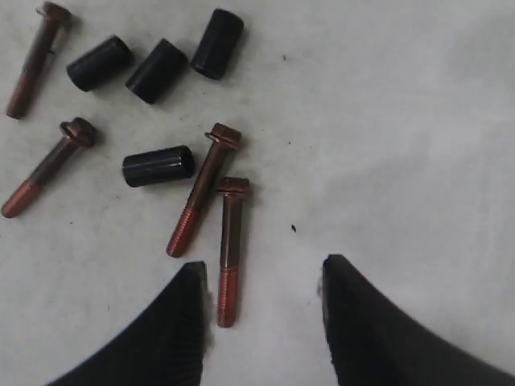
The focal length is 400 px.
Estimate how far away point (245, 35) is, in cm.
21.0
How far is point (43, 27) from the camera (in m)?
0.231
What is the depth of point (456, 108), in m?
0.186
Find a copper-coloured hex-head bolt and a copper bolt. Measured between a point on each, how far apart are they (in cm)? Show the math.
Copper-coloured hex-head bolt: pixel (226, 138), depth ≈ 19.6 cm
Copper bolt: pixel (233, 188), depth ≈ 19.6 cm
Difference in the image plane ≈ 2.5 cm
Depth difference = 19.6 - 19.6 = 0.0 cm
Straight-line distance = sqrt(difference in the image plane^2 + depth difference^2) = sqrt(2.5^2 + 0.0^2) = 2.5 cm
